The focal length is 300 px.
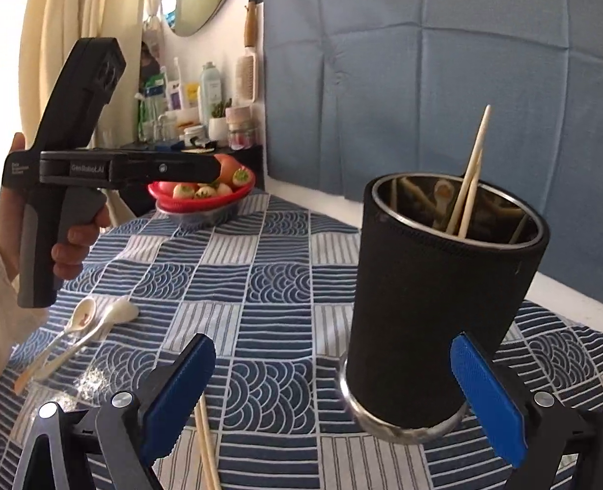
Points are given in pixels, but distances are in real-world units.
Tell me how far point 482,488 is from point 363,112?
0.503m

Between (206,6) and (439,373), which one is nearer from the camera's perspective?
(439,373)

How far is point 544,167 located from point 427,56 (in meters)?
0.218

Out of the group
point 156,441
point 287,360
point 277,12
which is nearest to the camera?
point 156,441

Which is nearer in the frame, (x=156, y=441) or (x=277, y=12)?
(x=156, y=441)

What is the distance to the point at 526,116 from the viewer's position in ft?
0.881

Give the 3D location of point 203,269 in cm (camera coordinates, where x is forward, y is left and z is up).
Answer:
(37.4, 12.6, -3.0)

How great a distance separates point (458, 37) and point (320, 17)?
10.26 inches

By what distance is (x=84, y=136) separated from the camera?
0.572ft

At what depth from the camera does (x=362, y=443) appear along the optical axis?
178mm

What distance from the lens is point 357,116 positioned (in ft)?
1.519

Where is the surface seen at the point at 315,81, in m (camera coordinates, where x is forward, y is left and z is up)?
(0.499, -0.020, 0.301)

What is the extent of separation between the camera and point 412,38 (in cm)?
33.5

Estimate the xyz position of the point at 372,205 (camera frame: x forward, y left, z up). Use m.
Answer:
(0.141, -0.034, 0.019)

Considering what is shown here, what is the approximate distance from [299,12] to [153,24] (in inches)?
33.82

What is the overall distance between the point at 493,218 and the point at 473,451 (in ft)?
0.562

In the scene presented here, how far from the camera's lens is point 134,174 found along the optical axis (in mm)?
146

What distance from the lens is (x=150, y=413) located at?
6.5 centimetres

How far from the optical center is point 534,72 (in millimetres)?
237

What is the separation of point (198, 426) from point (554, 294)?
0.434m

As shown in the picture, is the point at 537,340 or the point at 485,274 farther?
the point at 537,340

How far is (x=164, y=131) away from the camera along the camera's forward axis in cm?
79.4

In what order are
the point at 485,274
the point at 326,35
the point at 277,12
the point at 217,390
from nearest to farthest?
the point at 485,274 < the point at 217,390 < the point at 326,35 < the point at 277,12
